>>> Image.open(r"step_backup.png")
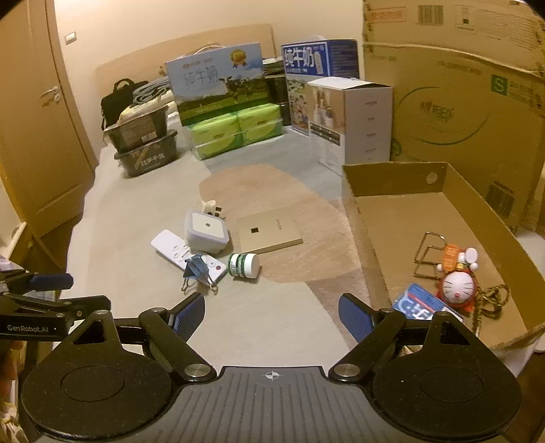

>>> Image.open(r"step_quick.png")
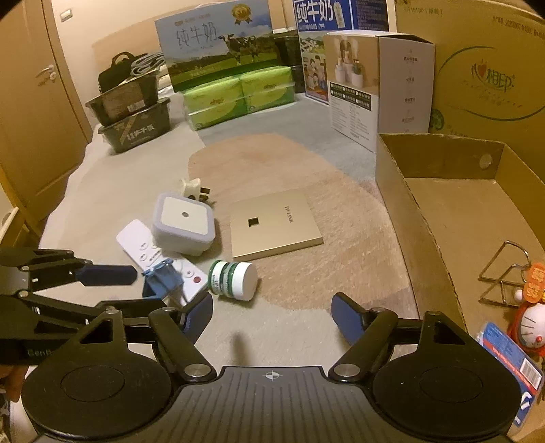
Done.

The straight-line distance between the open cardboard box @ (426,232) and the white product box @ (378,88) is 23.6 cm.
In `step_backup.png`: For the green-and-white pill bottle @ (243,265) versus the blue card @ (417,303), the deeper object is the green-and-white pill bottle.
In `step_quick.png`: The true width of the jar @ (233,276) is 4.1 cm.
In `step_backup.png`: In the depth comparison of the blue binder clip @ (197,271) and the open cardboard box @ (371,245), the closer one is the open cardboard box.
